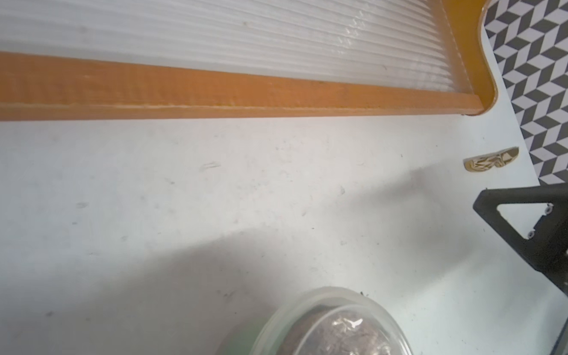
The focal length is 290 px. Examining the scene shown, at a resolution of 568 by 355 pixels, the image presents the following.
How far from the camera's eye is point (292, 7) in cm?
23.2

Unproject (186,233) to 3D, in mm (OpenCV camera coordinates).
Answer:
(-48, 26, 136)

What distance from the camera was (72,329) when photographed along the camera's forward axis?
99mm

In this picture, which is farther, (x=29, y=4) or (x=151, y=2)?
(x=151, y=2)

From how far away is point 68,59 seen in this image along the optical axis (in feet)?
0.36

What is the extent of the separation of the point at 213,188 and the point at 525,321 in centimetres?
40.6

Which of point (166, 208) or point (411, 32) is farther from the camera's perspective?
point (411, 32)

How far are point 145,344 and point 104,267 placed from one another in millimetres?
35

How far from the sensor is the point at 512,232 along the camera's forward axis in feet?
0.73

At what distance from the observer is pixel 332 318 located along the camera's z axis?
0.339 ft

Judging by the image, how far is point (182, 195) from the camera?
14.1 centimetres

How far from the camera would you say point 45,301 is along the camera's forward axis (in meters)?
0.10

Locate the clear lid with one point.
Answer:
[340, 348]

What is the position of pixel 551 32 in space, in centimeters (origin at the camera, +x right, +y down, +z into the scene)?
(47.8, -24.0, 57.6)

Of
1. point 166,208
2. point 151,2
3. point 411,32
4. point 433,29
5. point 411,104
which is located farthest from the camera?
point 433,29

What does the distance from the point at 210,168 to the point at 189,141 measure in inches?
0.68

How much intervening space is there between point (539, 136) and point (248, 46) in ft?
2.11

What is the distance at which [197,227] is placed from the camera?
14.0 cm
